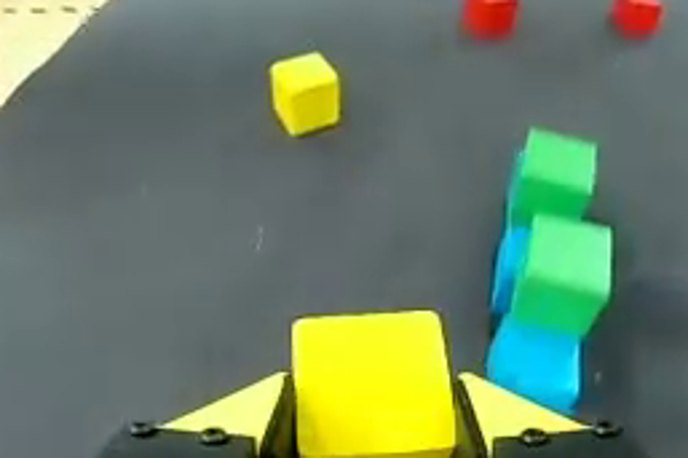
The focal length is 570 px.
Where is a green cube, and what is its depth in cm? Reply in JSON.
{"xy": [558, 290], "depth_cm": 18.2}
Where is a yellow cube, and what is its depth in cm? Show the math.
Position in the image: (303, 81)
Endpoints: (296, 57), (316, 129)
Size in pixels = √((316 - 296)² + (129 - 57)²) = 75 px
Physical size ≈ 4.3 cm
Distance = focal length · physical size / size in pixels = 570 · 4.3 / 75 = 32.7 cm
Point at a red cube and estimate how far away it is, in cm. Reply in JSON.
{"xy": [493, 6], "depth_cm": 39.1}
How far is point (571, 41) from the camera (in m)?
0.416
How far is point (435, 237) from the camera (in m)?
0.268
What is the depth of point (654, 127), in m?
0.343
